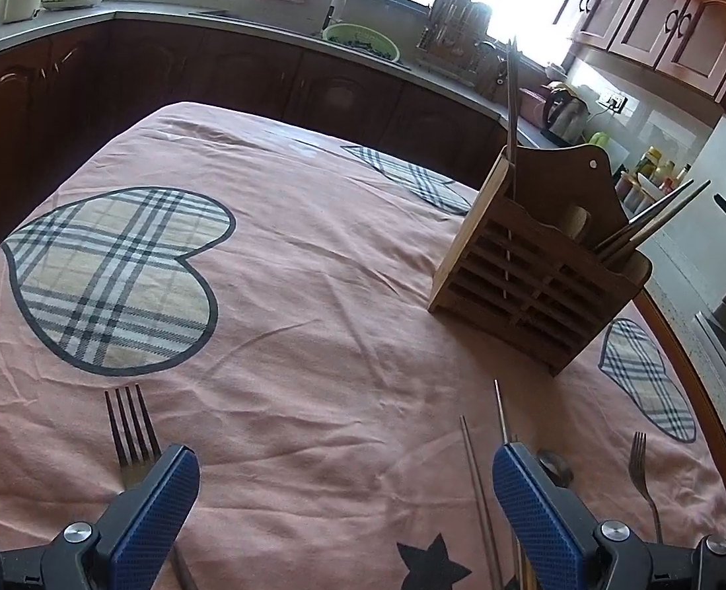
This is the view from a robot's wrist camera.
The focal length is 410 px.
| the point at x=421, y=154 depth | 56.1 inches |
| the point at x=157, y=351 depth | 8.2 inches |
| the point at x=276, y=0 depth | 56.2 inches |
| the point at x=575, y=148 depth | 11.7 inches |
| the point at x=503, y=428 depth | 10.5 inches |
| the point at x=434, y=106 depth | 51.3 inches |
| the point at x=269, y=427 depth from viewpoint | 8.0 inches |
